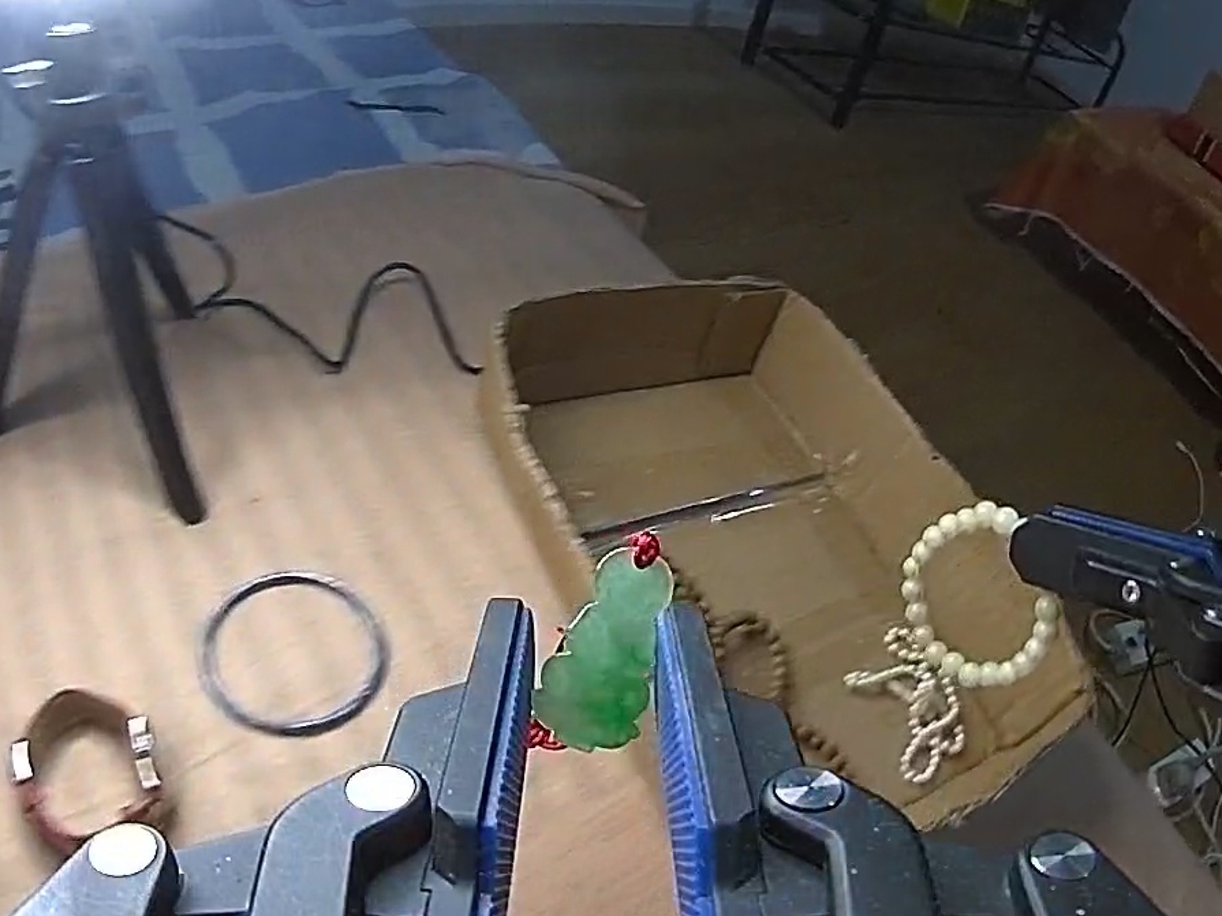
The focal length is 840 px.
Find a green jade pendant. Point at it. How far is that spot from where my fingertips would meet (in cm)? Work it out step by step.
Where the fingertips would meet: pixel (584, 633), depth ≈ 13.1 cm
Green jade pendant: pixel (606, 670), depth ≈ 11.8 cm
Forward = object depth - fingertip depth = 11.8 - 13.1 = -1.3 cm
Right of the fingertips ≈ 0.3 cm
Down from the fingertips ≈ 0.3 cm
Straight-line distance = sqrt(forward^2 + right^2 + down^2) = sqrt((-1.3)^2 + 0.3^2 + 0.3^2) = 1.4 cm
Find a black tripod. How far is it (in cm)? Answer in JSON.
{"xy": [123, 290], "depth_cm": 28.7}
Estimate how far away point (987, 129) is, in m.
2.012
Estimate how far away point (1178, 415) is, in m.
1.223
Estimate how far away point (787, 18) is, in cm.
210.7
